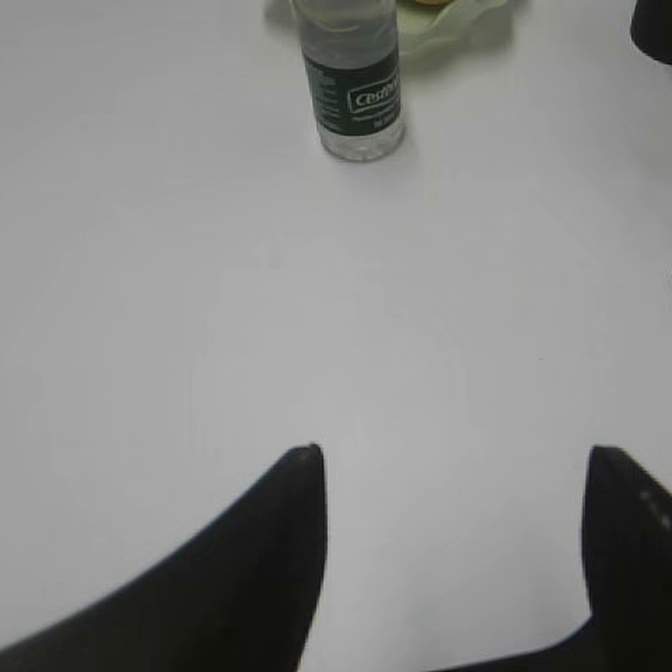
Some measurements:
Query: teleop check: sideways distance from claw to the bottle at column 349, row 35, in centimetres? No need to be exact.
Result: 5 centimetres to the left
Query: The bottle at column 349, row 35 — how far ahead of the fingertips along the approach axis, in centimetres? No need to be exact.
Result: 32 centimetres
